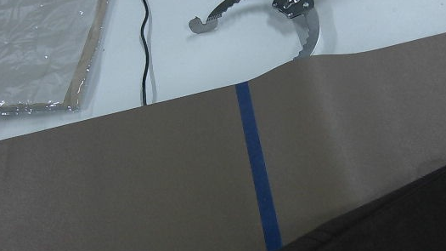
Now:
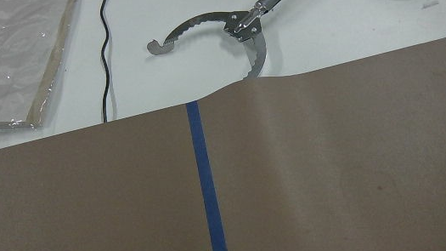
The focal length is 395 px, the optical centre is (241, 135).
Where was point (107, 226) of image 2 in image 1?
[149, 220]
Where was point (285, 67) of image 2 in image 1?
[339, 46]
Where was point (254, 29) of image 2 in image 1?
[306, 4]
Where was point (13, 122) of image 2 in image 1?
[50, 103]
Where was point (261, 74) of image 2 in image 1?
[313, 53]
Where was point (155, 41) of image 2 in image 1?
[197, 18]
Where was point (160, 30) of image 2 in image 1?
[202, 7]
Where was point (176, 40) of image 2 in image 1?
[219, 17]
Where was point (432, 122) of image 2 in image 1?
out of view
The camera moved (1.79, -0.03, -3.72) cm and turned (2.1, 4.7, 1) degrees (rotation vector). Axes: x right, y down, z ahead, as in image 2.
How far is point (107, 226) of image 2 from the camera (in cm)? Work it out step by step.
In image 1: (149, 220)
Lens distortion: small
With the camera's turn undone = (149, 220) rotated by (-2.1, -4.7, -1) degrees = (115, 239)
Disparity in y = 239 - 226 = 13 px
Pixels from centre = 239 - 135 = 104 px
Depth = (focal length * move down - pixels from centre * move ahead) / disparity = (395 * (-0.03) - 104 * (-3.72)) / 13 = (-11.85 - (-386.88)) / 13 = 375.03 / 13 = 28.8 cm
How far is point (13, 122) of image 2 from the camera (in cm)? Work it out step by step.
In image 1: (50, 103)
Lens distortion: small
With the camera's turn undone = (50, 103) rotated by (-2.1, -4.7, -1) degrees = (8, 120)
Disparity in x = 8 - 13 = -5 px, too small to triangulate
Depth by eye: about 47.6 cm
